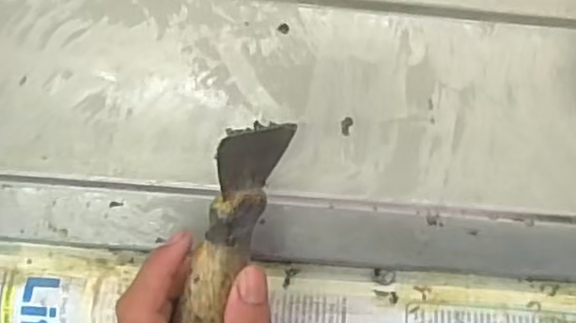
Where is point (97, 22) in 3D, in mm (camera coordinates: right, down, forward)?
(-106, -78, 379)

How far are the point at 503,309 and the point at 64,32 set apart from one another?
0.974 feet

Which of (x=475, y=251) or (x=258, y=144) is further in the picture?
(x=475, y=251)

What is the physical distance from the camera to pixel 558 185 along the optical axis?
0.378m

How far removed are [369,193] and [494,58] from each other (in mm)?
103

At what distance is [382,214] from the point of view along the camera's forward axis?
0.377 meters

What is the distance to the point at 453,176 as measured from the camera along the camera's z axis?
1.241 feet

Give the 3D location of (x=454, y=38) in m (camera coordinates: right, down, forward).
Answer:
(0.093, -0.069, 0.370)

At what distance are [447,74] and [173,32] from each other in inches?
6.10

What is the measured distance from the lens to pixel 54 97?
38.0cm

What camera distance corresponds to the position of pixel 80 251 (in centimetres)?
39.4

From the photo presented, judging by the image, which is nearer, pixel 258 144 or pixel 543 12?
pixel 258 144

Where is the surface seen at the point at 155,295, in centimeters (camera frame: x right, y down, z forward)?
(-6.0, 6.1, 30.4)

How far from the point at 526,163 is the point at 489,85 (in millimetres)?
50

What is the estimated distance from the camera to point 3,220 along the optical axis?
0.386 meters

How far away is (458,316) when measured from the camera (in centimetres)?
38.2

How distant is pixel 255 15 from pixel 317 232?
127 millimetres

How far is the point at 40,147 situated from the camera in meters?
0.382

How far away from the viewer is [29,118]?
38.1 centimetres

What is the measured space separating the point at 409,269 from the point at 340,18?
14.9 centimetres
